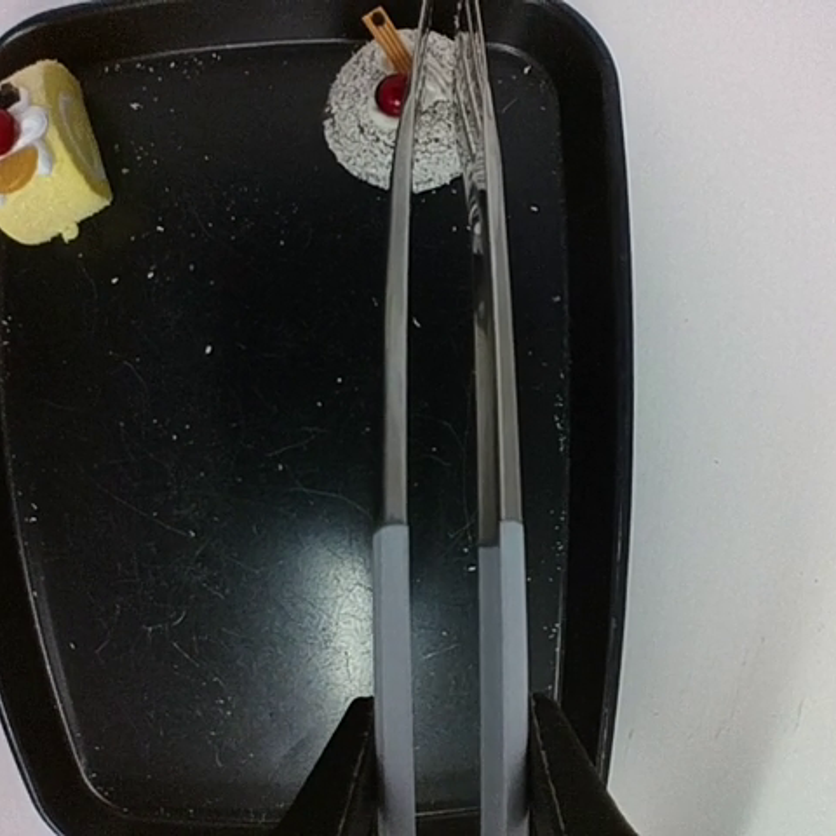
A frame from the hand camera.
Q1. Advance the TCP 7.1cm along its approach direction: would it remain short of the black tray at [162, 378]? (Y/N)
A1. Y

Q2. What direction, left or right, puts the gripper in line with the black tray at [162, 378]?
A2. left

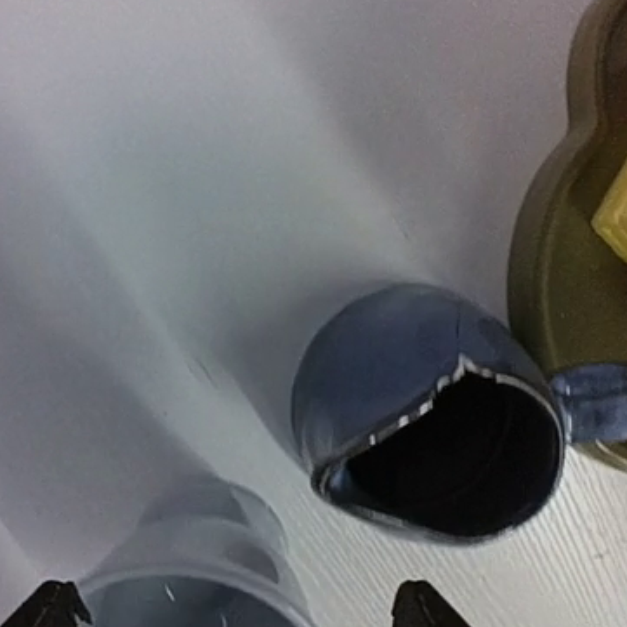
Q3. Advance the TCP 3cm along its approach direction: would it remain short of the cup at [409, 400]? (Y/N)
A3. Y

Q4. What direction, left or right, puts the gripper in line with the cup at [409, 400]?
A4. right

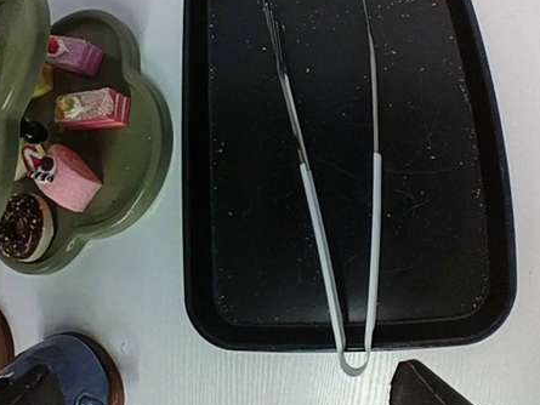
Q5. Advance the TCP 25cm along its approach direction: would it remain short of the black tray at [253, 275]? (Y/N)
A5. N

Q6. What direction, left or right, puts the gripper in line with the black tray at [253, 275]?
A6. right

